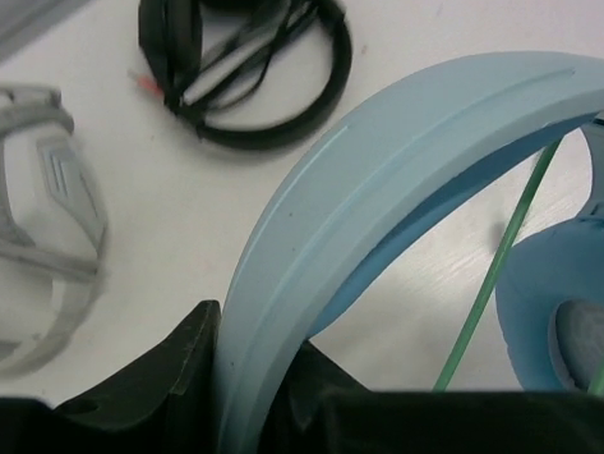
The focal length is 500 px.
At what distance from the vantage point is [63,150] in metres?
0.374

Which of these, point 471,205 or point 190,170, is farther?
point 190,170

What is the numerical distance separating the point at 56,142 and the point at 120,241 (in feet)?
0.317

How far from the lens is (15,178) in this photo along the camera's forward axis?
338mm

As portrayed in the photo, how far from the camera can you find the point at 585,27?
421 mm

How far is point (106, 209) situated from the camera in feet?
1.407

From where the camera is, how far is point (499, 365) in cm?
36.4

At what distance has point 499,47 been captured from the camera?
0.425 m

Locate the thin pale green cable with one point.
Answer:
(492,276)

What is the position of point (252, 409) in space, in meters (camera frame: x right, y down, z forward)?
(-0.009, 0.032, 0.085)

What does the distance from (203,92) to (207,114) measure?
1.8 cm

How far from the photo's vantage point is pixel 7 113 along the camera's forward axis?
361 millimetres

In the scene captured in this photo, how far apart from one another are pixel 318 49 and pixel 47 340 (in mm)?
329

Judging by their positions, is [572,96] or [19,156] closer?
[572,96]

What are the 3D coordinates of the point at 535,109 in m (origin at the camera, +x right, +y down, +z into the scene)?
(0.038, -0.019, 0.086)

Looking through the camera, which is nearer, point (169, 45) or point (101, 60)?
point (169, 45)

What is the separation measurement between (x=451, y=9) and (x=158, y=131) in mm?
270

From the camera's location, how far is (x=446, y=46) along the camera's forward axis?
0.430 m

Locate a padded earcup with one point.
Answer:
(579, 316)
